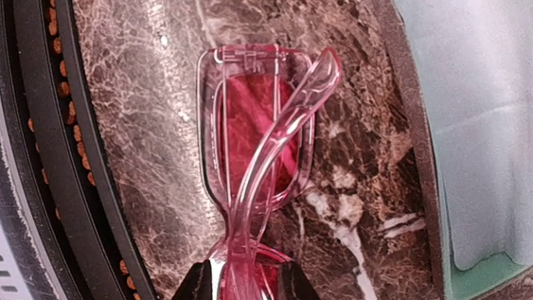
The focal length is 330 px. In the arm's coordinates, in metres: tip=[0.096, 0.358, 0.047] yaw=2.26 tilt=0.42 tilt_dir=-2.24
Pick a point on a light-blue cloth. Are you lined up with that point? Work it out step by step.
Light-blue cloth: pixel (478, 30)
Where the gripper would land: (251, 243)
Error right in the picture ≈ 0.097 m
Error up in the picture ≈ 0.085 m
Picture right, in the arm's axes = (cos(yaw), sin(yaw)) = (cos(2.26), sin(2.26)) = (-0.636, 0.772)
Picture up, in the arm's axes = (-sin(yaw), cos(yaw)) = (-0.772, -0.636)
Move = error right × picture right + error up × picture up = 0.097 × (-0.636, 0.772) + 0.085 × (-0.772, -0.636) = (-0.127, 0.021) m
New position = tip + move = (0.096, 0.358) + (-0.127, 0.021) = (-0.031, 0.379) m
Length of the move = √((-0.127)² + 0.021²) = 0.129 m
Lined up (within 0.02 m)? 0.129 ≥ 0.02, so no
